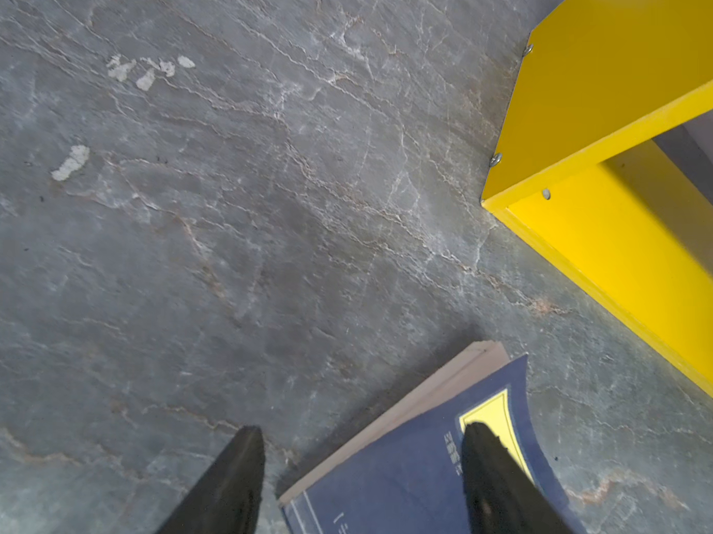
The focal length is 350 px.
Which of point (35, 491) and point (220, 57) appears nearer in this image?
point (35, 491)

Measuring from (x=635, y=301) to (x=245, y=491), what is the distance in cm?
31.2

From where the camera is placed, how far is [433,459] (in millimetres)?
158

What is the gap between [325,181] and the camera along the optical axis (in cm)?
19.0

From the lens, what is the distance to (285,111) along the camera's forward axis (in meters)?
0.188

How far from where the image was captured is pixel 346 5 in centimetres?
22.4

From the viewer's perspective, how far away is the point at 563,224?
255mm

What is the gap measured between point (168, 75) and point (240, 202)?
67 mm

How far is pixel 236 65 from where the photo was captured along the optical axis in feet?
0.592

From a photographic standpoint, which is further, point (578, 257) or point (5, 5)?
point (578, 257)

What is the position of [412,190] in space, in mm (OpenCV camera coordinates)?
(35, -45, 215)

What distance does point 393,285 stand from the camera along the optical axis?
195 millimetres

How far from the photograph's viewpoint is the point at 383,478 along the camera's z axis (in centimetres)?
15.0

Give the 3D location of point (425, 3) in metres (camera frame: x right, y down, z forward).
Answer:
(0.053, -0.191, 0.259)

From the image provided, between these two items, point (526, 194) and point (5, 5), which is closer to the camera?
point (5, 5)

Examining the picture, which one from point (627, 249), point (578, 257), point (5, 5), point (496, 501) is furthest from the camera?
point (627, 249)

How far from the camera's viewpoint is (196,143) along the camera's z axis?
0.163 meters

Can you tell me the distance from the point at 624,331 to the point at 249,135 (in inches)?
12.13

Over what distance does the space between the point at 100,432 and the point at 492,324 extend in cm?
20.2

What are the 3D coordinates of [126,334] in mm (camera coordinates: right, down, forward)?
(-90, 24, 138)

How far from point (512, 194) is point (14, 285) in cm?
24.6

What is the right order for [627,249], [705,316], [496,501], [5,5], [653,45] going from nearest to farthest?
[496,501] < [5,5] < [653,45] < [627,249] < [705,316]

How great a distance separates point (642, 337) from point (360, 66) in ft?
0.974
